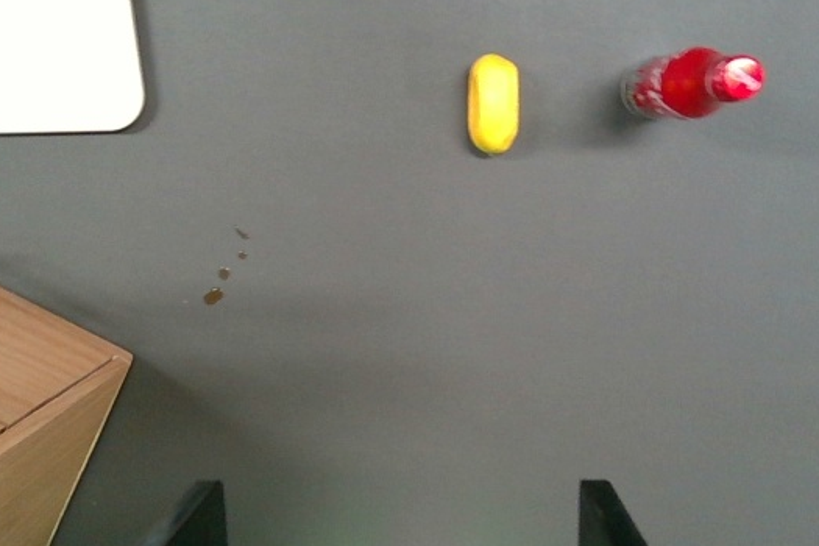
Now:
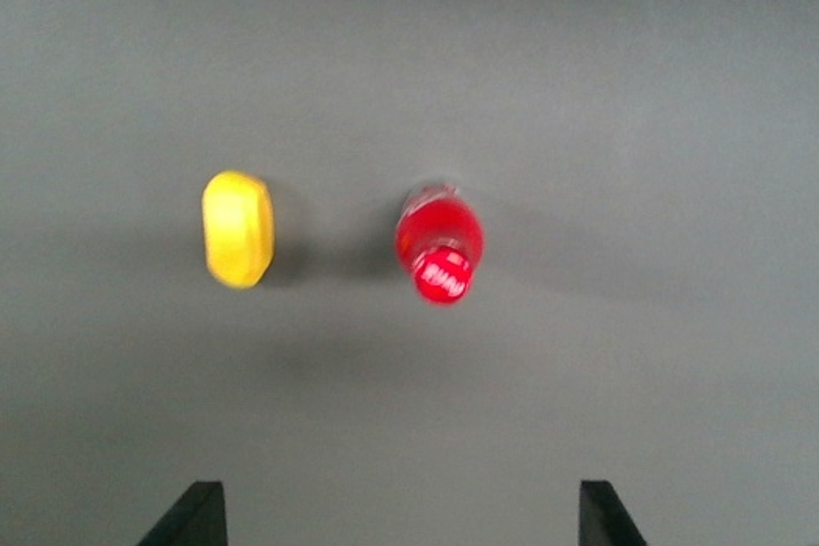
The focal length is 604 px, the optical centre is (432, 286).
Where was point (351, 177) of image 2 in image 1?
[581, 59]
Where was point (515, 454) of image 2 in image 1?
[708, 301]
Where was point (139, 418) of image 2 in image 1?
[393, 279]
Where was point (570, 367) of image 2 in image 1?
[757, 220]
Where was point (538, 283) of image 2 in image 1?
[733, 145]
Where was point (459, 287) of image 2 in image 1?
[756, 83]
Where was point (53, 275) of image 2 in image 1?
[332, 155]
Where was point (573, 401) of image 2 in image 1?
[759, 251]
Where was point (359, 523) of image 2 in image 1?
[572, 368]
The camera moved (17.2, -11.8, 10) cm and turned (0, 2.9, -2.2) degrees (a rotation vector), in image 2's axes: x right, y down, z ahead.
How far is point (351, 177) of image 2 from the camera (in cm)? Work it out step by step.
Same point in image 1: (581, 59)
Lens distortion: small
Without the rotation = (581, 59) rotated by (0, -2.9, 2.2) degrees = (557, 67)
Parallax in x = 557 - 351 = 206 px
Pixels from centre = 557 - 432 = 125 px
Depth = (focal length * move right - pixels from centre * move ahead) / parallax = (604 * 17.2 - 125 * 10) / 206 = (10388.8 - 1250) / 206 = 9138.8 / 206 = 44.4 cm
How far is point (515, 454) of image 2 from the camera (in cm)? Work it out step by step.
Same point in image 1: (708, 301)
Lens distortion: small
Without the rotation = (708, 301) rotated by (0, -2.9, 2.2) degrees = (671, 310)
Parallax in x = 671 - 515 = 156 px
Pixels from centre = 671 - 432 = 239 px
Depth = (focal length * move right - pixels from centre * move ahead) / parallax = (604 * 17.2 - 239 * 10) / 156 = (10388.8 - 2390) / 156 = 7998.8 / 156 = 51.3 cm
